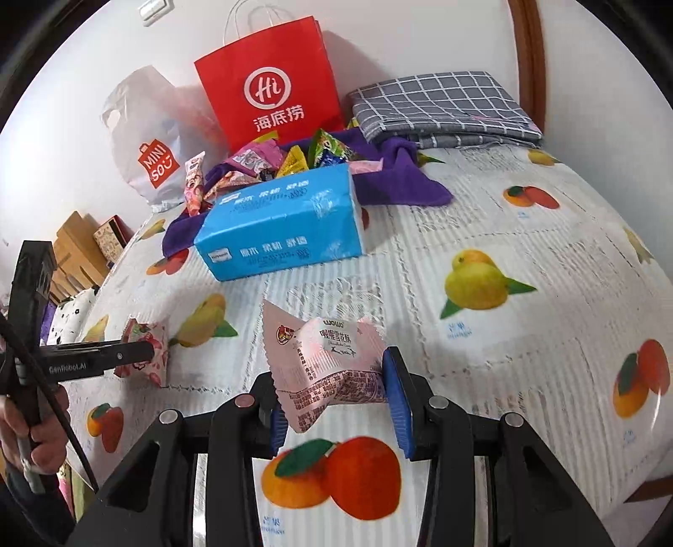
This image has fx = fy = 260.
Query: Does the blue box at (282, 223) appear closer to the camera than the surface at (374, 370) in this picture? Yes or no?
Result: no
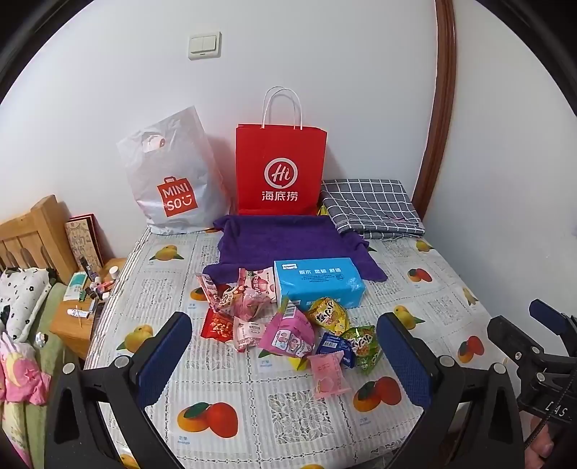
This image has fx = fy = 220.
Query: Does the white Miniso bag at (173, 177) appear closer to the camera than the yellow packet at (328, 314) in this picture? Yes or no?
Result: no
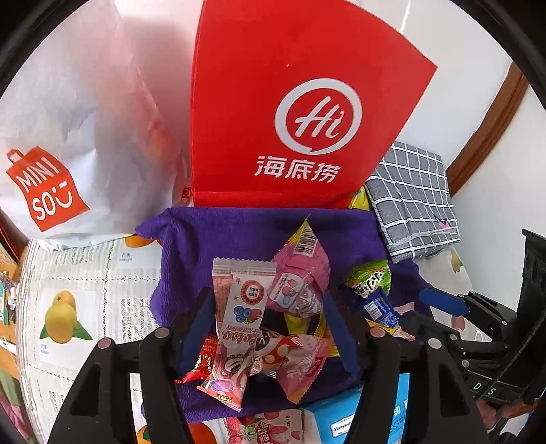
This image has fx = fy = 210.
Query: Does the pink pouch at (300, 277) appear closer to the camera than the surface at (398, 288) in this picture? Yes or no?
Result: yes
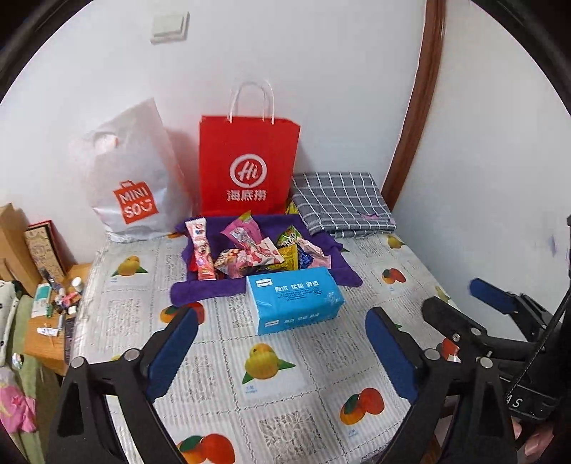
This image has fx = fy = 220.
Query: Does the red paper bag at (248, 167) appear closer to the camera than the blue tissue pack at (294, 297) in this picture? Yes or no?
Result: no
